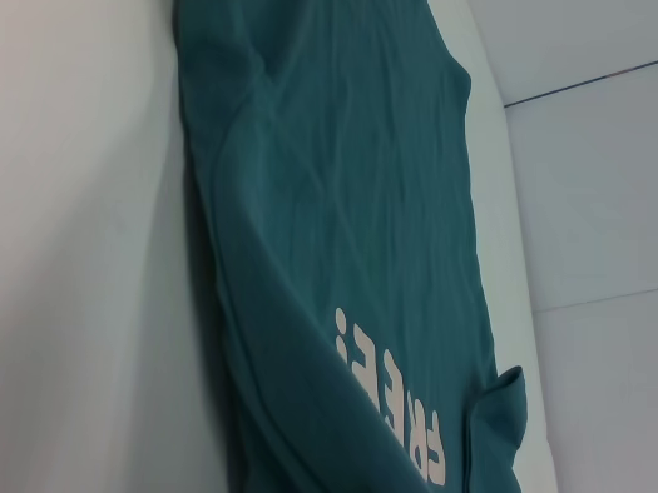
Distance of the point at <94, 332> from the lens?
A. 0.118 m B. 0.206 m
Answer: B.
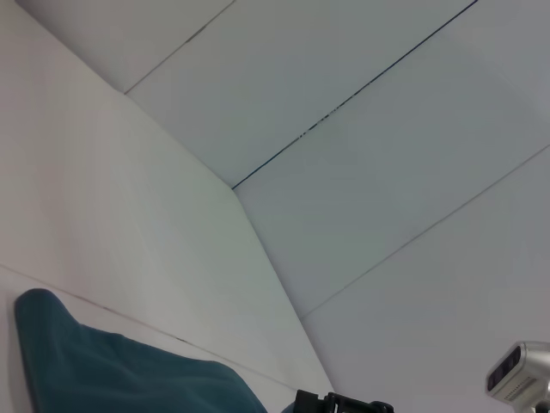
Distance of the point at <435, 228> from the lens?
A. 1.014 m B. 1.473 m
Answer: A.
